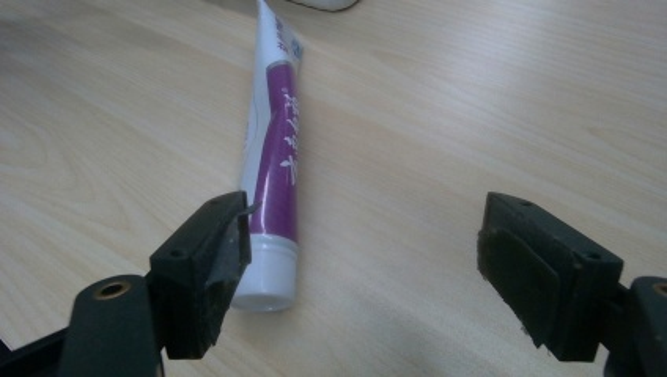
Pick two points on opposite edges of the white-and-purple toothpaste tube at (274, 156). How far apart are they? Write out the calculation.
Actual span ≈ 2.5 cm
Opposite edges: (246, 154), (297, 158)
Span in pixels = sqrt((297 - 246)^2 + (158 - 154)^2) = 51 px
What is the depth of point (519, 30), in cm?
26.6
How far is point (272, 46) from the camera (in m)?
0.195
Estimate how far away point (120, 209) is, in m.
0.177
